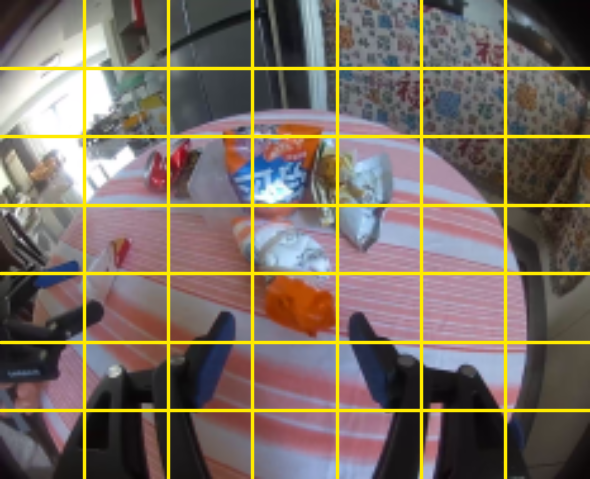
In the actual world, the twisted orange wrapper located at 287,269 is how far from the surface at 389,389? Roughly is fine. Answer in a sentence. The straight-line distance between the twisted orange wrapper located at 287,269 and the surface at 389,389 is 9 cm.
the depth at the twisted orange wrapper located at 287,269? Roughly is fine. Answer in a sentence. The twisted orange wrapper located at 287,269 lies at roughly 14 cm from the camera.
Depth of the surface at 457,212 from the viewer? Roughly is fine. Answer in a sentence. The camera's distance to the surface at 457,212 comes out to 20 cm.
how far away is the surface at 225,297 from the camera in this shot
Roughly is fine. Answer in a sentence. The distance between the lens and the surface at 225,297 is 17 cm.
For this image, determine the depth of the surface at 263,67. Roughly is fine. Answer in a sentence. In camera coordinates, the surface at 263,67 has a depth of 66 cm.
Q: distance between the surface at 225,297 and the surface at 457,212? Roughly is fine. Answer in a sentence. The surface at 225,297 and the surface at 457,212 sit about 25 cm from each other.
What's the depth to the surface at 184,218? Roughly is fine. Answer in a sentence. Seen from the camera, the surface at 184,218 lies at a depth of 23 cm.
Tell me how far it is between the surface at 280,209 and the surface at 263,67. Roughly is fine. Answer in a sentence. distance from the surface at 280,209 to the surface at 263,67 is roughly 83 cm
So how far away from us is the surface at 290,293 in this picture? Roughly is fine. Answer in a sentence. The range from the camera to the surface at 290,293 is 13 cm.
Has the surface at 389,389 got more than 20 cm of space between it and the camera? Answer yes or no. No
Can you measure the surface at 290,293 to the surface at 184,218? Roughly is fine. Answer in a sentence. As the crow flies, the surface at 290,293 to the surface at 184,218 is 17 cm.
